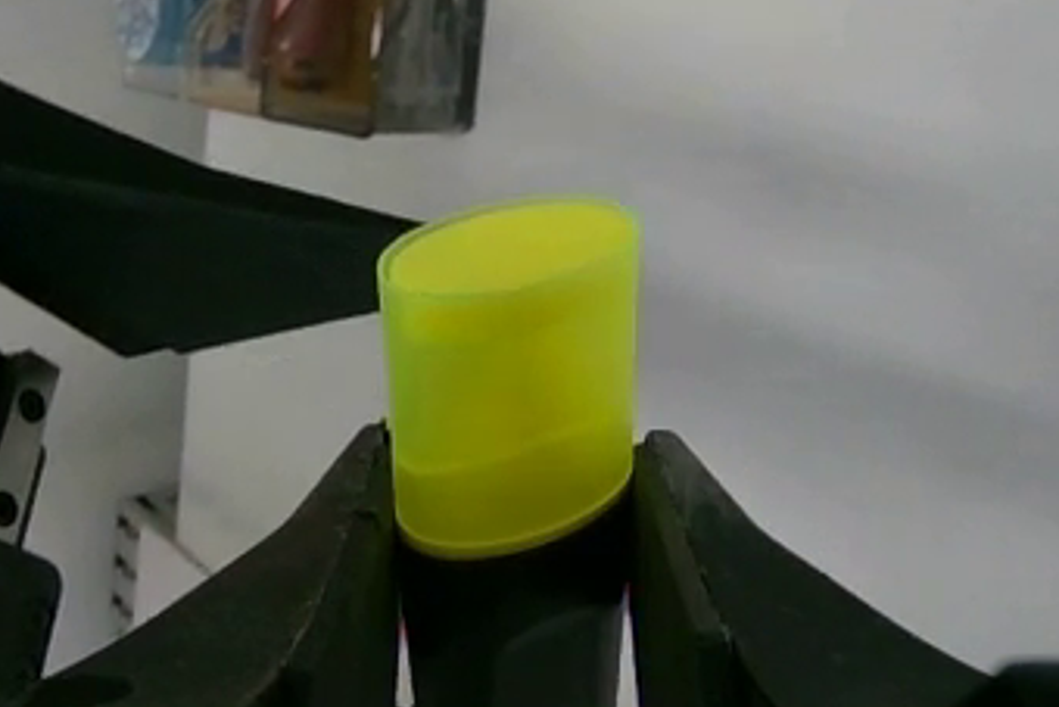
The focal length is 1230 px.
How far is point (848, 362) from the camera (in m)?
0.42
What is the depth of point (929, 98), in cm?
39.5
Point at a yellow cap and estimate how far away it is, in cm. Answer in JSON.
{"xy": [509, 303], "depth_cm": 10.9}
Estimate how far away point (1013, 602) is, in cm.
38.1
